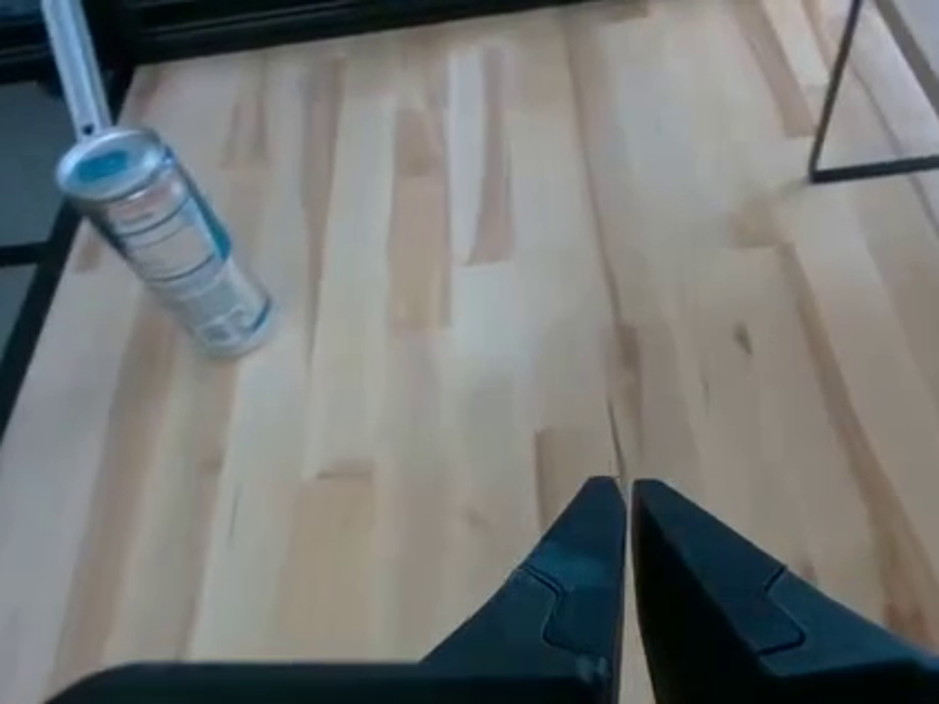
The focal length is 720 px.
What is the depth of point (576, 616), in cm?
6.5
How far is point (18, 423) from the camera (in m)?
0.43
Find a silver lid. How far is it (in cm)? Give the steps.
Location: (111, 164)
Endpoints: (60, 185), (163, 144)
Apparent size = √((163 − 60)² + (185 − 144)²) = 111 px
Physical size ≈ 5.1 cm
Depth = focal length × physical size / apparent size = 720 × 5.1 / 111 = 33.1 cm
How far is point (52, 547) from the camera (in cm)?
38.9
